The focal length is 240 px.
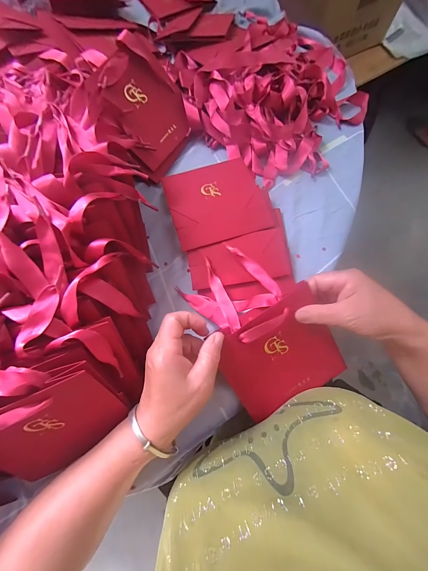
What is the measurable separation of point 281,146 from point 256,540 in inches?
18.90

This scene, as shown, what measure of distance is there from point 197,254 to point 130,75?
0.966ft

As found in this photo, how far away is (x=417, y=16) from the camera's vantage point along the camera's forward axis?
42.33 inches

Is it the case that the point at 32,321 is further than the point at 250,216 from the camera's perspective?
No

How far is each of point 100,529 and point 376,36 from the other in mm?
1729

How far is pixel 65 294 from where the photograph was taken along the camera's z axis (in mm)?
229

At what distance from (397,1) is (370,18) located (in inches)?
4.23

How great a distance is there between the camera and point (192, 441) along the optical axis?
29.4 centimetres

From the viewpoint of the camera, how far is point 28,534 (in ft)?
0.684

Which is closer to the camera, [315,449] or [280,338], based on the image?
[315,449]

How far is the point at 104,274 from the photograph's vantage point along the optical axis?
247 millimetres

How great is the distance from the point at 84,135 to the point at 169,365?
0.277 m

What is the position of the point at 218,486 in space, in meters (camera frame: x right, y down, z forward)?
(0.004, 0.188, 0.222)

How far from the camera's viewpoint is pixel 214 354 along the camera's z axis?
0.786 feet

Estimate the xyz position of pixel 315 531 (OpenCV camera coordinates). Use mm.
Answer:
(70, 171, 165)

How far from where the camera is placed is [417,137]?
5.501ft

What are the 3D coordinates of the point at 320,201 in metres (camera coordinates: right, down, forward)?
(0.174, -0.138, 0.389)

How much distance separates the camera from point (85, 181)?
25.7 centimetres

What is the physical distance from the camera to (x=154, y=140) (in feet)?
1.258

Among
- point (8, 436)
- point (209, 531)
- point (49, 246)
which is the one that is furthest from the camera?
point (8, 436)

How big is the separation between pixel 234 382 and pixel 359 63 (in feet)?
4.895

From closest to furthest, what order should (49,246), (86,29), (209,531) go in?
(209,531) → (49,246) → (86,29)

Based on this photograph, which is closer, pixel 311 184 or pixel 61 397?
pixel 61 397
